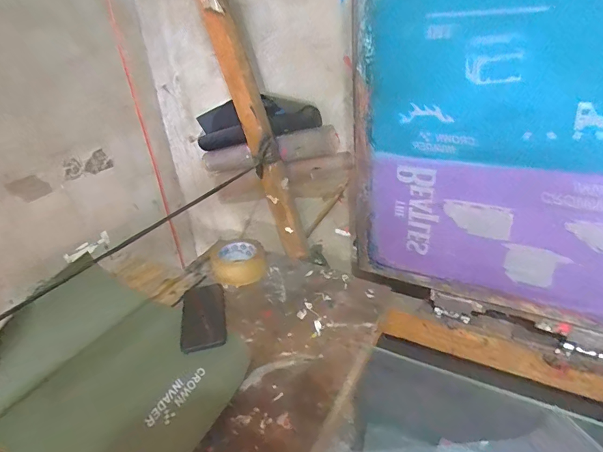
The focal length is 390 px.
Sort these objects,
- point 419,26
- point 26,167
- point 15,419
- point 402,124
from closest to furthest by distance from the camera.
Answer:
1. point 419,26
2. point 402,124
3. point 15,419
4. point 26,167

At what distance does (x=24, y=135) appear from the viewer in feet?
2.21

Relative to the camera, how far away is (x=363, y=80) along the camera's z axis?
534 millimetres

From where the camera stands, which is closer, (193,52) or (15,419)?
(15,419)

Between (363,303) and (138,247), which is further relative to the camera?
(138,247)

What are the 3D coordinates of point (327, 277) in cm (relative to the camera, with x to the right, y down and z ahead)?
(5.4, 10.7, 81.7)

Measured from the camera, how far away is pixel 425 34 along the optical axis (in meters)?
0.47

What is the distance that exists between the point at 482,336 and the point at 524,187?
11.48 inches

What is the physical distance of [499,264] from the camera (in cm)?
59.7

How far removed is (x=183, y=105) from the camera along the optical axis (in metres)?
0.93

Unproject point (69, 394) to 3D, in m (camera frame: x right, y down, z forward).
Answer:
(-0.376, 0.273, 0.633)

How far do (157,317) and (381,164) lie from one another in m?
0.48

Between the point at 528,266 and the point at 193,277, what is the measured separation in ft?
2.02

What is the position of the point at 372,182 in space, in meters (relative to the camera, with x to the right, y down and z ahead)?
(0.111, -0.069, 0.616)

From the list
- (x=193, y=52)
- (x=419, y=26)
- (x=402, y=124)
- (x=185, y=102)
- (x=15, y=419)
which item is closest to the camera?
(x=419, y=26)

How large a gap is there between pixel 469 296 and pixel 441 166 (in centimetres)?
24.5

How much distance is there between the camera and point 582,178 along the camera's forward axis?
1.572 ft

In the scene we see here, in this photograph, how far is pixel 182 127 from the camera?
921 mm

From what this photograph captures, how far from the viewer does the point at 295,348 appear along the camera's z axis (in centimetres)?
65.6

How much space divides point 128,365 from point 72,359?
0.315 ft

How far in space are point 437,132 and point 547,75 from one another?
0.14 meters

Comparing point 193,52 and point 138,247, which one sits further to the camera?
point 138,247

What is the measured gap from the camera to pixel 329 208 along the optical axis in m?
0.82
